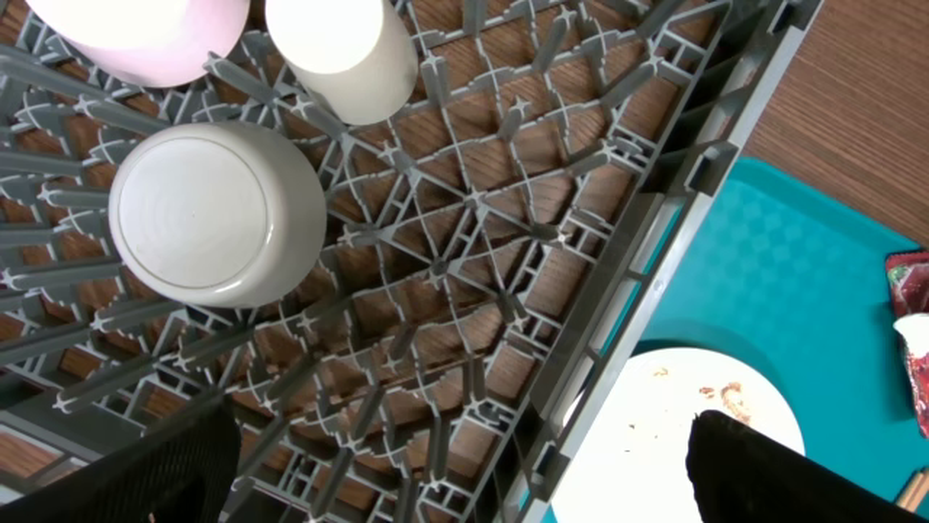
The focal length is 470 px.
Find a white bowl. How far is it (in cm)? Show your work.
Pixel: (218, 201)
Edges: (217, 124), (217, 305)
Size in the image = 305 − 124 = 181 px
Real size ≈ 9.9 cm
Depth = focal length × real size ÷ size in the image = 470 × 9.9 ÷ 181 = 25.7 cm
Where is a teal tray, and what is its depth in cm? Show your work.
Pixel: (775, 299)
Edges: (786, 397), (880, 225)
Size in the image = √((880 − 786)² + (397 − 225)²) = 196 px
Real size ≈ 14.3 cm
Depth = focal length × real size ÷ size in the image = 470 × 14.3 ÷ 196 = 34.3 cm
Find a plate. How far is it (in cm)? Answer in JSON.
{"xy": [624, 481], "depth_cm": 35.5}
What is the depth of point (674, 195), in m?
0.27
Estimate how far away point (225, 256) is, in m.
0.25
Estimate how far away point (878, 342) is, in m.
0.35
